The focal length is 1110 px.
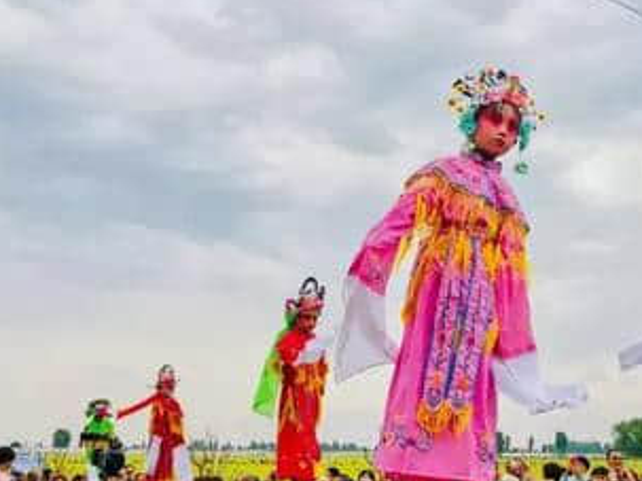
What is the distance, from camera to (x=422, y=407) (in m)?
4.77

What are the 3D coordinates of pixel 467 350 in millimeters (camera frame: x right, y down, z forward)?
(660, 497, 4950)

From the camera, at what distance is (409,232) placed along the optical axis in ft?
16.4

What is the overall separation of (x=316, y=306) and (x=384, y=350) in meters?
5.82

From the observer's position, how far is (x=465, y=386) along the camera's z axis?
4.88 m

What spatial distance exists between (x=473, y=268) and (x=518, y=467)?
8.59 metres

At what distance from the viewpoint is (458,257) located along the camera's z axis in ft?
16.5

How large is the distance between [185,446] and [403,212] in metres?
9.43

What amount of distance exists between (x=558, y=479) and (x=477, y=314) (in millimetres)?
8864

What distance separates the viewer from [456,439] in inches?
187

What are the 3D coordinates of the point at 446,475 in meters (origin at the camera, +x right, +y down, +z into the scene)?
(0.53, 1.00, 4.62)

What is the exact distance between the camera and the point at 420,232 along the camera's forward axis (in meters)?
5.03

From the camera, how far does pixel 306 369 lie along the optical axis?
1096 cm

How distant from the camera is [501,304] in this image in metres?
5.17

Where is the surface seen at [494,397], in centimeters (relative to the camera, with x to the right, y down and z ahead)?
(82, 74, 513)

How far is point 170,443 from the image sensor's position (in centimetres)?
1365

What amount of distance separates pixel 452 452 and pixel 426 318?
0.64 meters

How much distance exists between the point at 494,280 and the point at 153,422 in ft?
30.0
